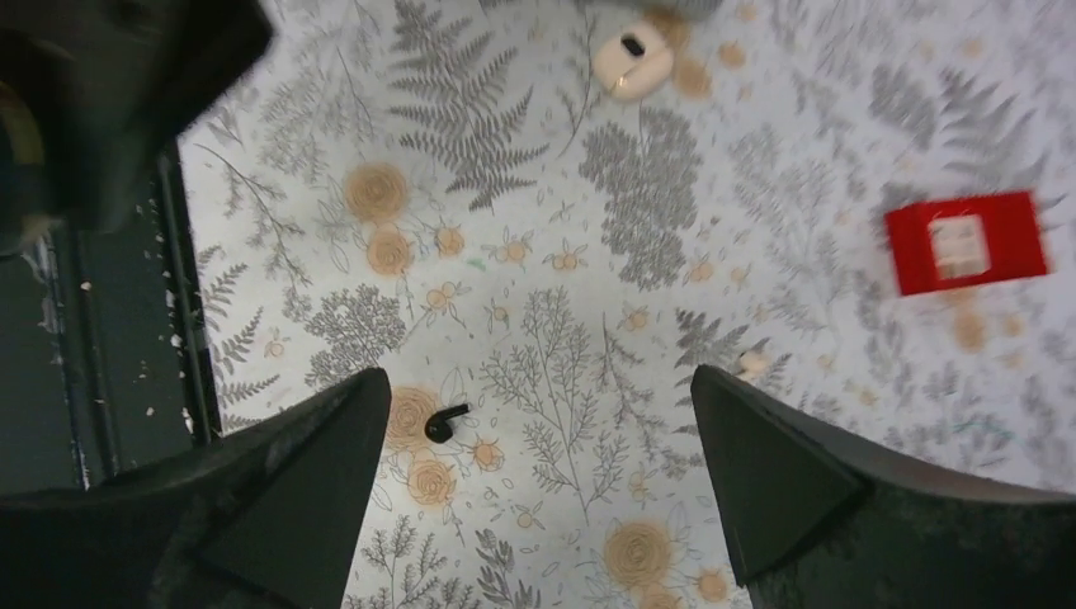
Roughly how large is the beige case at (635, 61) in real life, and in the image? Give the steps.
Physical size ≈ 5.1 cm
Endpoints: (603, 85), (665, 40)
Size in pixels = √((665 − 603)² + (85 − 40)²) = 77 px
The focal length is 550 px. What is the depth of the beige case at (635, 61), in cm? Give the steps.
Distance = focal length × physical size ÷ size in pixels = 550 × 5.1 ÷ 77 = 36.4 cm
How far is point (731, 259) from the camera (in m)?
0.387
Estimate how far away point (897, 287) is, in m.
0.404
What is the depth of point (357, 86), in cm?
36.2
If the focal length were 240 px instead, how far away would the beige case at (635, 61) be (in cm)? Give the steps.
Distance = focal length × physical size ÷ size in pixels = 240 × 5.1 ÷ 77 = 15.9 cm
